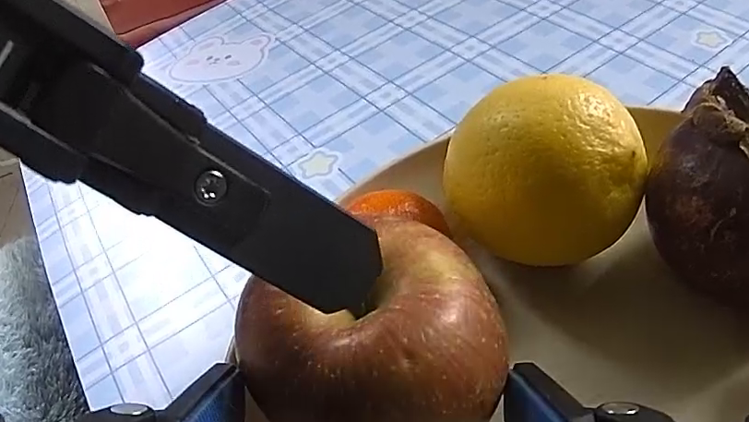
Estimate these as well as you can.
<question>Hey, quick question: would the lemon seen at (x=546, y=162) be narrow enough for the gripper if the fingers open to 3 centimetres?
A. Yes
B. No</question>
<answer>B. No</answer>
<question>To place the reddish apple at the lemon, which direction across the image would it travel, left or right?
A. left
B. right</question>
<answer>B. right</answer>
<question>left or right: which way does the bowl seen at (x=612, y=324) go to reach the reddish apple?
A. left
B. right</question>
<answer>A. left</answer>
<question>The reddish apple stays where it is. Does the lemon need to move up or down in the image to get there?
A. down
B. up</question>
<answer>A. down</answer>
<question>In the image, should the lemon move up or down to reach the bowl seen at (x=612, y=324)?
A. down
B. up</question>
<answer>A. down</answer>
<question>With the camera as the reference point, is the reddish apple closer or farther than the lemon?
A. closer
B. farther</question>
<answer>A. closer</answer>
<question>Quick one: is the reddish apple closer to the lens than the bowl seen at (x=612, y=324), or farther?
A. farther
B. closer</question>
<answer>B. closer</answer>
